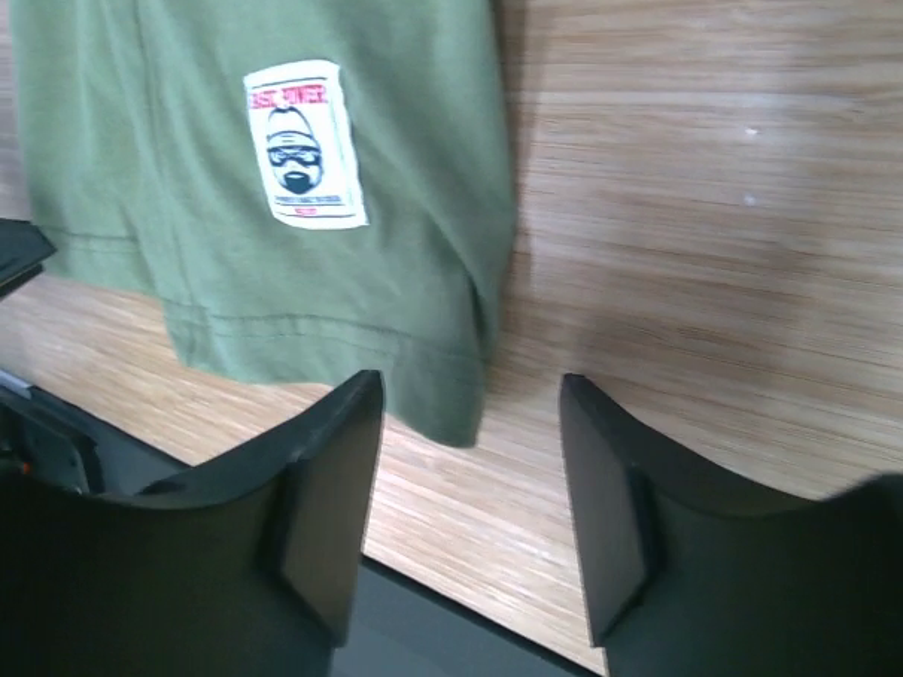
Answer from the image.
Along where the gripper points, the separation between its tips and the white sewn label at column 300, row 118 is 0.052 m.
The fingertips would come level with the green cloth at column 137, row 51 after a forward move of 0.098 m.
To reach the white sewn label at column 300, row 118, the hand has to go left.
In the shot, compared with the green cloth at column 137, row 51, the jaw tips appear lower.
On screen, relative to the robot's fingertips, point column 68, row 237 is higher.
